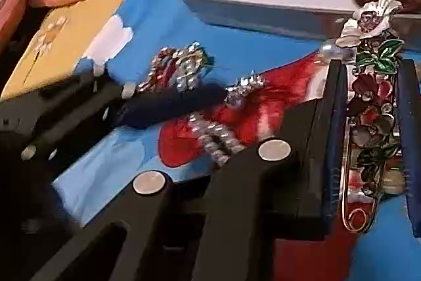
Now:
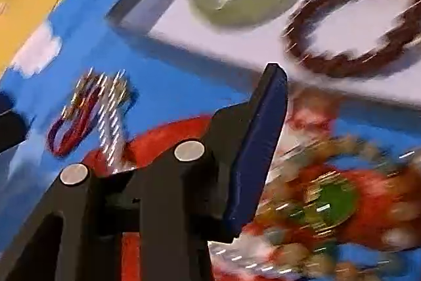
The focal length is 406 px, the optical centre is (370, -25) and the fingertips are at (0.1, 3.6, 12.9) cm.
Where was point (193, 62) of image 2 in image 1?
[267, 19]
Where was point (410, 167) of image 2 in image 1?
out of view
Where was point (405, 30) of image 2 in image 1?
out of view
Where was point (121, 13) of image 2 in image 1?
out of view
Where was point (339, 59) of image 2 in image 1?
out of view
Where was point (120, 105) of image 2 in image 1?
[197, 72]
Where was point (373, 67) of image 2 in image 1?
out of view
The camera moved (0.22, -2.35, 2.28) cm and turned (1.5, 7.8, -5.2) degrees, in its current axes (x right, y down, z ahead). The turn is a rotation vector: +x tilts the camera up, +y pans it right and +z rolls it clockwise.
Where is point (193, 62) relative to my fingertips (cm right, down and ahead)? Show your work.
In image 1: (267, 19)
Lens distortion: too large to triangulate
Depth by eye ≈ 21.3 cm
Right of the camera ≈ -10.2 cm
Down from the camera ≈ 5.0 cm
Offset = (right, down, depth) - fingertips = (-10.2, 5.0, 21.3) - (0.1, 3.6, 12.9) = (-10.3, 1.4, 8.4) cm
Between the fingers? no
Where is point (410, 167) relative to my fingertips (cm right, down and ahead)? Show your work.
In image 1: out of view, so can't triangulate
Depth by eye ≈ 15.6 cm
Right of the camera ≈ 1.6 cm
Down from the camera ≈ 8.0 cm
Offset = (right, down, depth) - fingertips = (1.6, 8.0, 15.6) - (0.1, 3.6, 12.9) = (1.5, 4.4, 2.7) cm
Between the fingers? no
